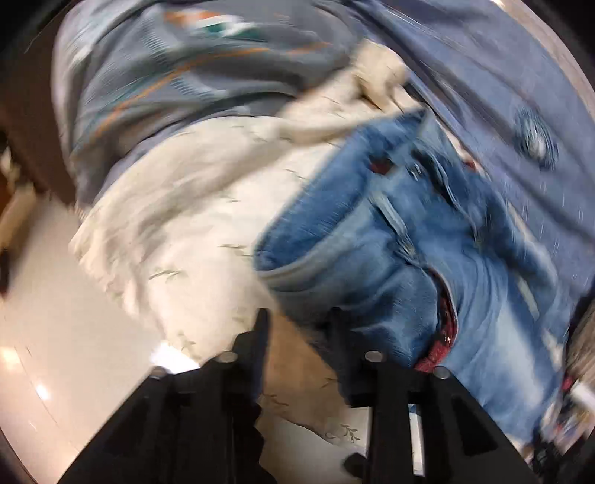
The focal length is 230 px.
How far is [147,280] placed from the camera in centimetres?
12.2

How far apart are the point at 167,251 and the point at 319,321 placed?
0.102m

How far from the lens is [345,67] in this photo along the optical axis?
0.218 m

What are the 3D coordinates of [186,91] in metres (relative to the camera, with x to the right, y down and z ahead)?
(-0.078, -0.117, 0.119)

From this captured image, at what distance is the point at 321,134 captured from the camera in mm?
192

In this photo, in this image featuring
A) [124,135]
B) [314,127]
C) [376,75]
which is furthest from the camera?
[376,75]

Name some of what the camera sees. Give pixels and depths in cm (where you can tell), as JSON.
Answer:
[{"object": "jeans", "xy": [428, 238]}, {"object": "cream sheet", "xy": [193, 209], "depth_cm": 14.1}]

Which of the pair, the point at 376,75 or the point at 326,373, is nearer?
the point at 326,373

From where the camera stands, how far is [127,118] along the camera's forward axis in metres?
0.105

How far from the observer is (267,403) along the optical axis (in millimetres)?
115

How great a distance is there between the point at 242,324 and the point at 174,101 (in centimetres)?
15.7

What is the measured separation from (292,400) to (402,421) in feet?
0.295

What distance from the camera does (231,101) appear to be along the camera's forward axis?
0.145 m

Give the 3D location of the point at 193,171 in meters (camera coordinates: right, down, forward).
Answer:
(-0.066, -0.054, 0.129)

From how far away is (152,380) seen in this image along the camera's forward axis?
0.061 metres

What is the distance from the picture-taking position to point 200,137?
0.414 ft

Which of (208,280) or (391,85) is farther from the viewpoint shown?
(391,85)

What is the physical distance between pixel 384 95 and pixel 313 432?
37.8 centimetres
